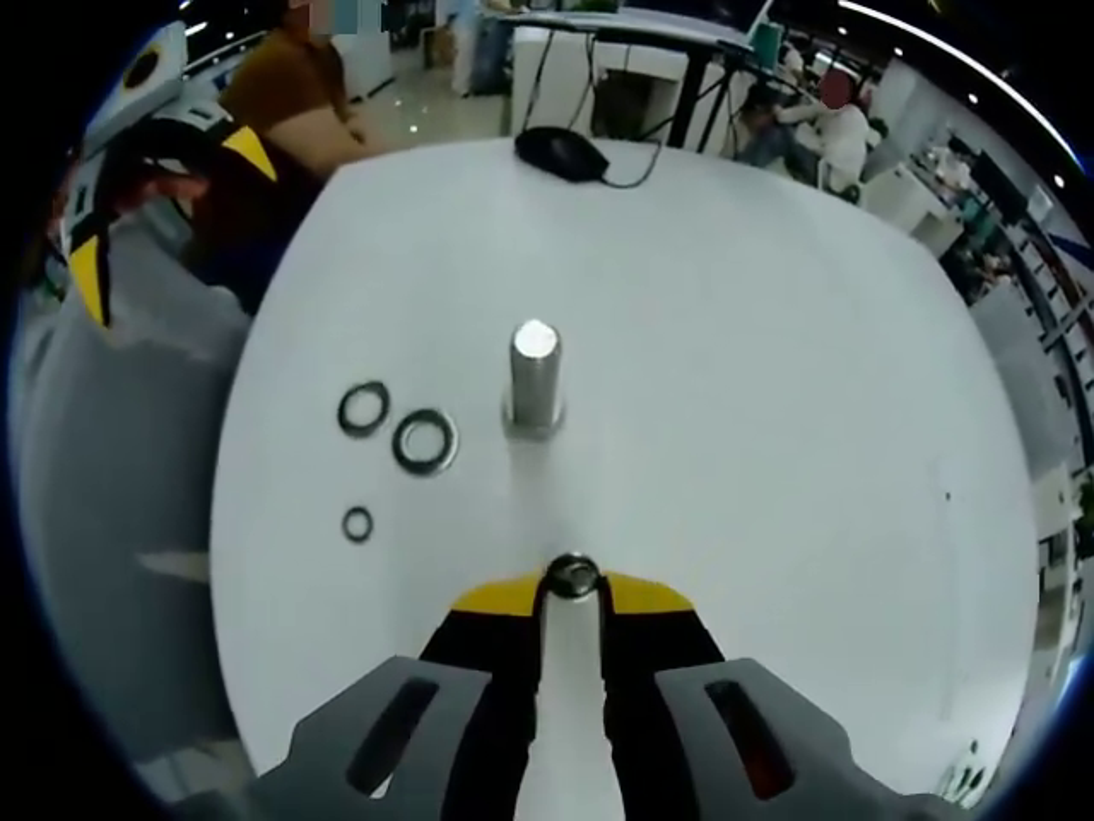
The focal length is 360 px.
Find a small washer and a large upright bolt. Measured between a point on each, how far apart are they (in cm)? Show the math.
Small washer: at (573, 578), depth ~ 12.6 cm
Large upright bolt: at (535, 375), depth ~ 13.8 cm
Gap in the image plane ~ 7.8 cm
Depth gap = 13.8 - 12.6 = 1.2 cm
Distance = sqrt(gap in the image plane**2 + depth gap**2) = sqrt(7.8**2 + 1.2**2) = 7.9 cm
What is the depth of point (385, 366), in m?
0.20
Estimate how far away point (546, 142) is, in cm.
28.6
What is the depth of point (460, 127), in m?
2.06
